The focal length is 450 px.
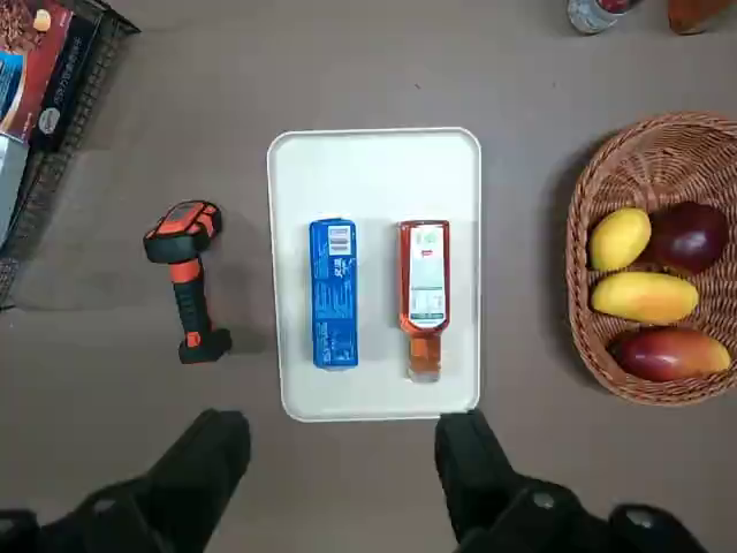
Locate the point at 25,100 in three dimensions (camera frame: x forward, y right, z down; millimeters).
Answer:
(487, -382, -199)

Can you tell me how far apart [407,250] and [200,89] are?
0.323 meters

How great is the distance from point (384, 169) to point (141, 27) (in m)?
0.340

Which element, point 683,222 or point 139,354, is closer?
point 683,222

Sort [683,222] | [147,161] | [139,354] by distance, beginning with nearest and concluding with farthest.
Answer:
[683,222]
[147,161]
[139,354]

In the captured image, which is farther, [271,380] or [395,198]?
[271,380]

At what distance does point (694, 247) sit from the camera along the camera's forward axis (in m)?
0.518

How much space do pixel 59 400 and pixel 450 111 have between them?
0.648 meters

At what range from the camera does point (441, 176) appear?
558mm

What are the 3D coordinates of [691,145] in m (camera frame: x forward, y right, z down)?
(0.532, 0.385, -0.164)

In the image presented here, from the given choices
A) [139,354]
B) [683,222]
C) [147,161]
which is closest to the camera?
[683,222]

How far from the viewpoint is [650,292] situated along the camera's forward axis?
0.530m

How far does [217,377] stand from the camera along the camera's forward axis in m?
0.599

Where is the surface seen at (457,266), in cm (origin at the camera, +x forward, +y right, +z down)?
(57.5, 11.0, -1.9)

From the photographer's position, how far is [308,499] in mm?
621

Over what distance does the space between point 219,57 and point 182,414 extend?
46.6cm

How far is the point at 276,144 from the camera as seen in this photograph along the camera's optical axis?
0.551 metres

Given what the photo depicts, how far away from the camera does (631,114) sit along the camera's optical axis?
547 mm

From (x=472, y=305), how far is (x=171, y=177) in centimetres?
41.9

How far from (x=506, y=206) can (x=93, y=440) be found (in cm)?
64.1

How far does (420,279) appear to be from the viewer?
51.7 cm

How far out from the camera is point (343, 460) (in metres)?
0.614
